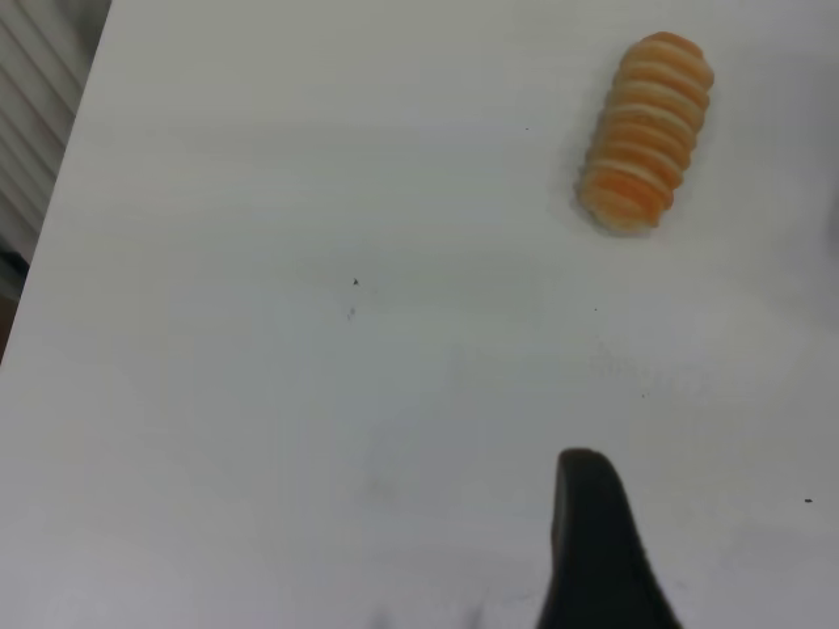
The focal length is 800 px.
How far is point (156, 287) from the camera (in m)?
0.525
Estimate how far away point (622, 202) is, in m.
0.502
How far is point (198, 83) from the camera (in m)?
0.585
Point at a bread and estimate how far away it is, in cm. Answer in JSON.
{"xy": [657, 104], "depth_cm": 51.8}
